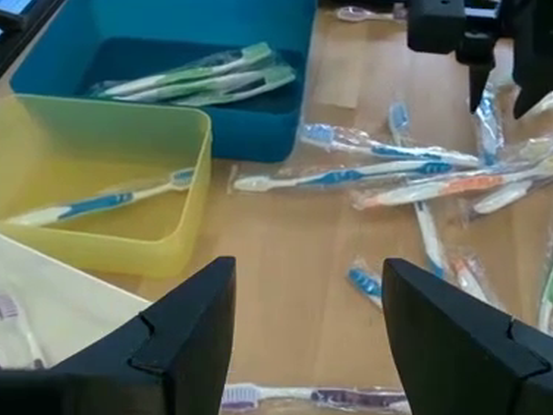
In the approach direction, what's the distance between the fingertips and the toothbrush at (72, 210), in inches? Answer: About 10 in.
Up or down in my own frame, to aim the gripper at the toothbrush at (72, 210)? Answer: Down.
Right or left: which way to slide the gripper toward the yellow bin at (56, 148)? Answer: Left.
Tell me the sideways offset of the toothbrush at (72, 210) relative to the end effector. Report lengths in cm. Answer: Left 17 cm.
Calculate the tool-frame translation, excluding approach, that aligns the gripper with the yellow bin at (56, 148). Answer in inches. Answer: Left 8 in / down 2 in.
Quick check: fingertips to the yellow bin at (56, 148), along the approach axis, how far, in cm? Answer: About 33 cm.
